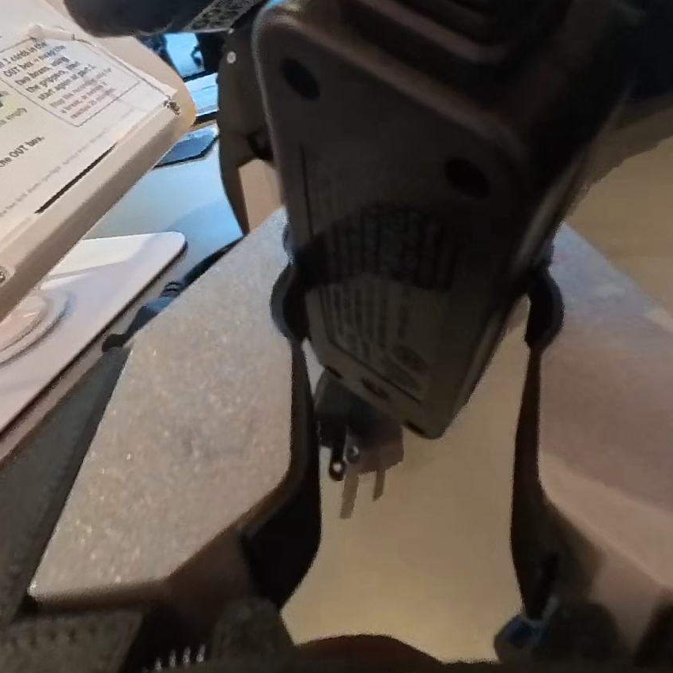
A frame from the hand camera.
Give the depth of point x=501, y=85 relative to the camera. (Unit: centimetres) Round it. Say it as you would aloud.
six centimetres
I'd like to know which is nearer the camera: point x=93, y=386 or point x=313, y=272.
point x=93, y=386
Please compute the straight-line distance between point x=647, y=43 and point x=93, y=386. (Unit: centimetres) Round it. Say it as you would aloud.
thirty-nine centimetres
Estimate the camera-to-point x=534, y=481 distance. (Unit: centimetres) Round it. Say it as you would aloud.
seven centimetres
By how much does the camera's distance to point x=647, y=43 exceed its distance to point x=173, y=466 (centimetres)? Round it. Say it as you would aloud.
twenty-seven centimetres
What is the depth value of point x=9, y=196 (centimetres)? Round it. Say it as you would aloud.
thirty-three centimetres
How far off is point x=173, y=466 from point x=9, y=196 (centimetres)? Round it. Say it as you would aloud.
thirty centimetres
